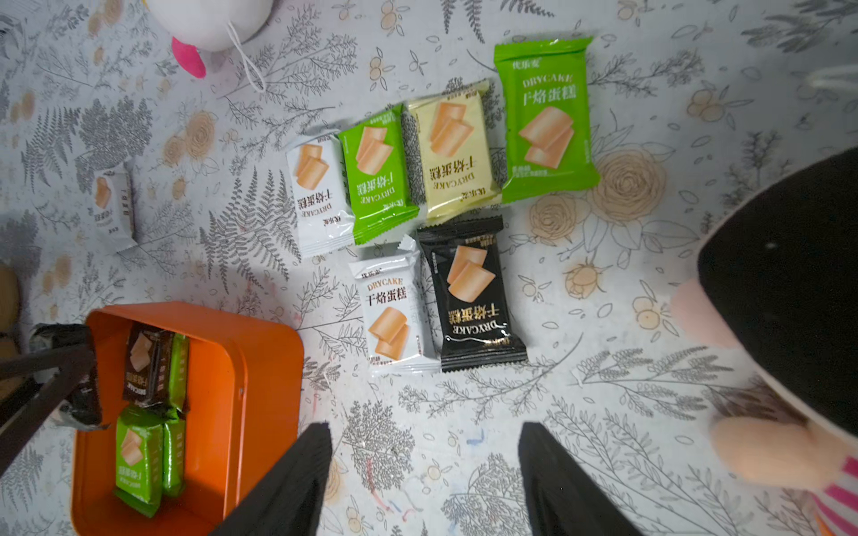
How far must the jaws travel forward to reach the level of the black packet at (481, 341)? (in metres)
0.083 m
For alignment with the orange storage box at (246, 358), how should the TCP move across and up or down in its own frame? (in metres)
Left 0.120 m, down 0.051 m
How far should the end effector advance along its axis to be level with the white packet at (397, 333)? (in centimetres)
9.9 cm
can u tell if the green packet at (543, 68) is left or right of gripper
Right
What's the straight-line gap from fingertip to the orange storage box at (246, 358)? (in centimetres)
15.8 cm
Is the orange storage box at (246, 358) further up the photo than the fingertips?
Yes
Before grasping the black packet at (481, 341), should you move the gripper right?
Yes
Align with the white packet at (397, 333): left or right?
Left
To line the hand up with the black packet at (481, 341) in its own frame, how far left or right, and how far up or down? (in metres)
Right 0.033 m, down 0.031 m
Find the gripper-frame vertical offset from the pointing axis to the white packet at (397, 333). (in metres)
Down 0.039 m
